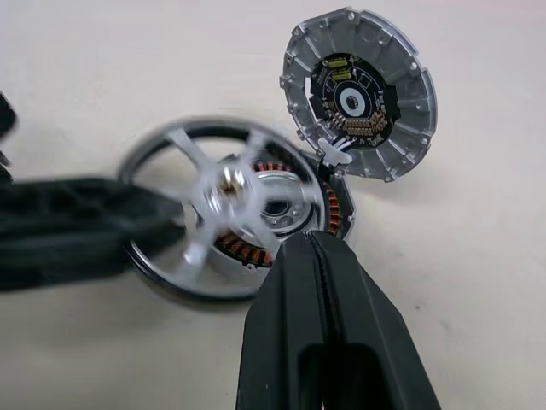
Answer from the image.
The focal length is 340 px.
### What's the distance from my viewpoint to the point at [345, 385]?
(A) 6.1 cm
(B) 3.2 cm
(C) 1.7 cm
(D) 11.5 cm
A

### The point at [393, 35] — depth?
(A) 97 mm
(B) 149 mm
B

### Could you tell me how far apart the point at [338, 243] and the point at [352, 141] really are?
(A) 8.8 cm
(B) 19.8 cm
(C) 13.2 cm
C

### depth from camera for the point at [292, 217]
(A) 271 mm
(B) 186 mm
B

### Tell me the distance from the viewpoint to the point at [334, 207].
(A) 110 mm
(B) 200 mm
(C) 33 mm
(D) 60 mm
B

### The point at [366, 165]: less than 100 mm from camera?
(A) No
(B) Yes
A

